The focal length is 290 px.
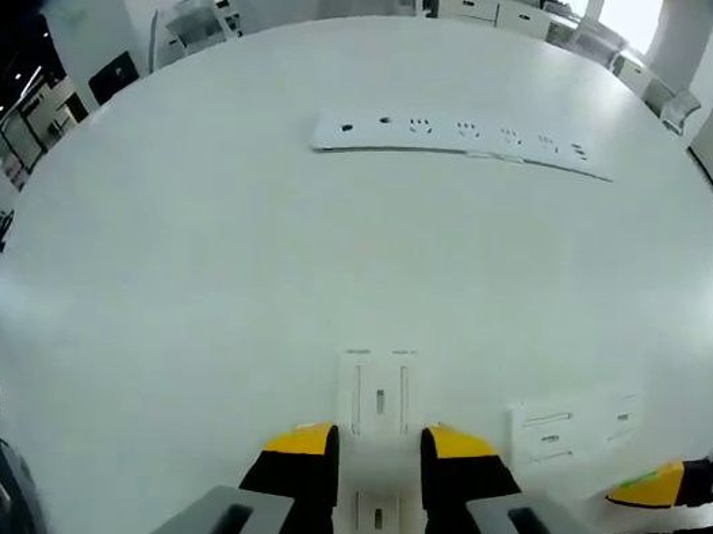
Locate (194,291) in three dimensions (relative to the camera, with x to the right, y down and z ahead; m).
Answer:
(-0.105, 0.014, 0.163)

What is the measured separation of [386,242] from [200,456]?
164 millimetres

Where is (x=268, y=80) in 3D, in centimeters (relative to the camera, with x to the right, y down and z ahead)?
(-11.9, -25.0, 30.9)

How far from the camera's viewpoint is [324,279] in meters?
0.159

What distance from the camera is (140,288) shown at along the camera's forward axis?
0.169m

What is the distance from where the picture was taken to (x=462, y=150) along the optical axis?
0.205 metres

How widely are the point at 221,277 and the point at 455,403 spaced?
15.2cm

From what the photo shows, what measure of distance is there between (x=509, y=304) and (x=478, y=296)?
0.019m

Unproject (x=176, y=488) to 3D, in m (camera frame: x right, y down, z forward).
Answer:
(-0.108, 0.124, 0.102)

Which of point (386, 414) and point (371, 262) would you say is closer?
point (386, 414)

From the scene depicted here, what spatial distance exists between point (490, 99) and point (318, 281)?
0.897ft

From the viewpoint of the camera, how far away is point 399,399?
0.124m

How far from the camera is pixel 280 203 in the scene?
0.190m

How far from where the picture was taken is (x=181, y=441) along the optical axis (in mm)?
118

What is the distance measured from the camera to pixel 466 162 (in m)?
0.198

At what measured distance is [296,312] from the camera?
5.92 inches

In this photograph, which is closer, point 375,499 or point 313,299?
point 375,499

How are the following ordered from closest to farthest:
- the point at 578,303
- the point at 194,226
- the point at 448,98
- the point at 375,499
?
the point at 375,499
the point at 578,303
the point at 194,226
the point at 448,98

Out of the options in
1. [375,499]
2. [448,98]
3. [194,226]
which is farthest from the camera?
[448,98]

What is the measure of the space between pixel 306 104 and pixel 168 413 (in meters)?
0.289

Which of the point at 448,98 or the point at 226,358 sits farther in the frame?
the point at 448,98

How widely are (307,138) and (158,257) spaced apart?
154 millimetres

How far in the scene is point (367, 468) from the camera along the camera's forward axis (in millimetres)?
109
